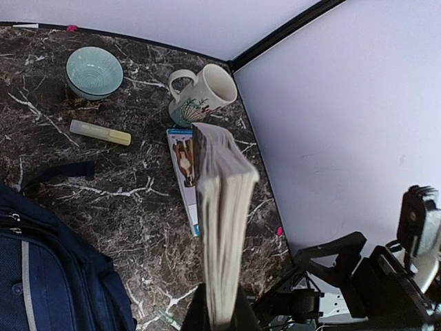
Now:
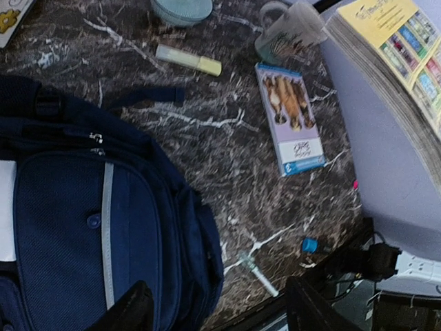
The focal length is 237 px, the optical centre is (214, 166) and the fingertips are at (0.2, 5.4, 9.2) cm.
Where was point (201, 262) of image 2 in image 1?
[109, 323]
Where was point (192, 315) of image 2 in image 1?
out of view
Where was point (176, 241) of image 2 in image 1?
[87, 305]
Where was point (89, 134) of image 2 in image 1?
[9, 213]
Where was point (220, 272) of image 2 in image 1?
[130, 329]
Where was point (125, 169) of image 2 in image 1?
[38, 246]
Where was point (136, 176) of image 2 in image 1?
[48, 252]
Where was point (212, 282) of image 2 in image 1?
out of view
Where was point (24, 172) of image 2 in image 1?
out of view
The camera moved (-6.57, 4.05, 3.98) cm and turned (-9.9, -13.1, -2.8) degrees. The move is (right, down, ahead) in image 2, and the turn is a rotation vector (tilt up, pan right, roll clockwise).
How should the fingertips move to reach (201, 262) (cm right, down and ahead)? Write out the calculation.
Match in image 1: (109, 323)
Lens distortion: too large to triangulate
Depth ≈ 24.3 cm
Right of the camera ≈ -1.4 cm
Down from the camera ≈ 10.4 cm
Offset = (right, down, depth) - fingertips = (-1.4, 10.4, 24.3) - (0.2, 5.4, 9.2) = (-1.6, 5.0, 15.1) cm
Between the fingers? no
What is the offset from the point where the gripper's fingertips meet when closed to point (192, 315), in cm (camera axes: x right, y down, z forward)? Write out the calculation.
Match in image 1: out of view, so can't triangulate
Depth ≈ 25.6 cm
Right of the camera ≈ -2.7 cm
Down from the camera ≈ 18.7 cm
Offset = (right, down, depth) - fingertips = (-2.7, 18.7, 25.6) - (0.2, 5.4, 9.2) = (-2.9, 13.3, 16.4) cm
Between the fingers? no
